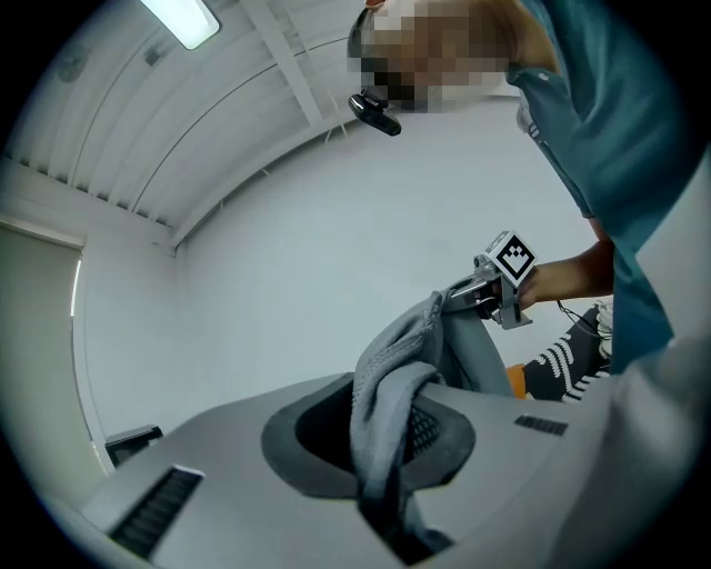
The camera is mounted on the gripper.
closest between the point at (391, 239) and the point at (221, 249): the point at (391, 239)
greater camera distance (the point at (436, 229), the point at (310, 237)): the point at (310, 237)
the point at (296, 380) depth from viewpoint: 95.2 centimetres
